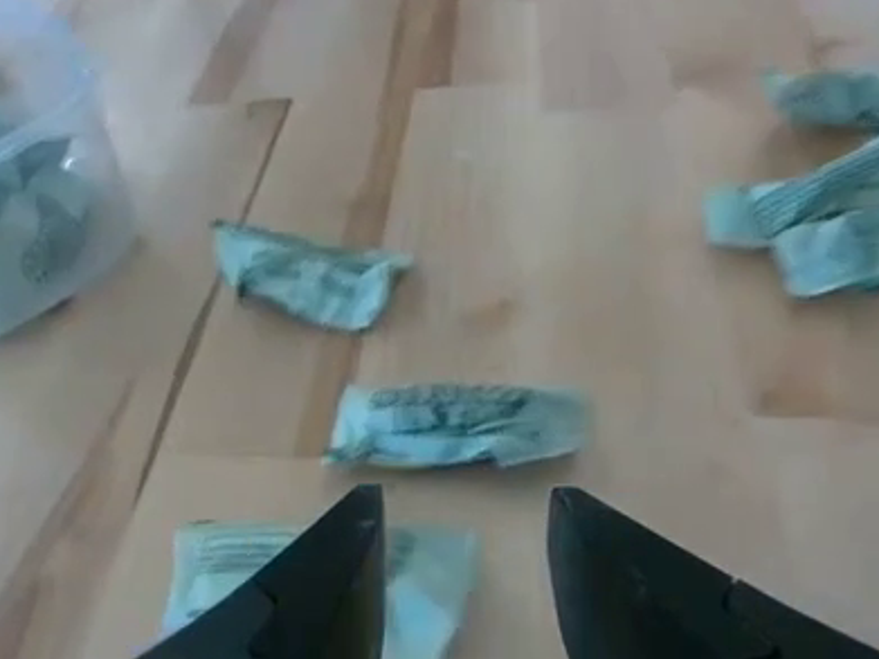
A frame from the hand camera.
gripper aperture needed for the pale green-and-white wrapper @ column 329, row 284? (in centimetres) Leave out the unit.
2.0
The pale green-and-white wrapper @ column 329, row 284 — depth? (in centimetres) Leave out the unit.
18.4
